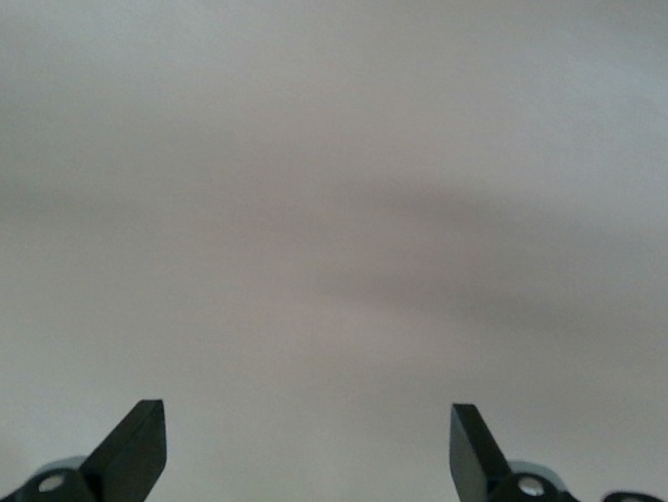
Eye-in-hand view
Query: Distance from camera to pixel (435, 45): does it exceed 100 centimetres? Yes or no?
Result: no
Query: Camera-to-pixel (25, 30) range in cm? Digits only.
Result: 45
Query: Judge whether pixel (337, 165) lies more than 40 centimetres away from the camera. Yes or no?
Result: yes
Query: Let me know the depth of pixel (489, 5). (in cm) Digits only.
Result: 44
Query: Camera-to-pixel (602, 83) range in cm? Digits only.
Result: 47
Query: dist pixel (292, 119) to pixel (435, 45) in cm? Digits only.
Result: 15
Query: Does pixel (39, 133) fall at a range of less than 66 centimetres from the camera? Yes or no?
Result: yes
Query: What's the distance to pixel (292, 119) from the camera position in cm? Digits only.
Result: 48
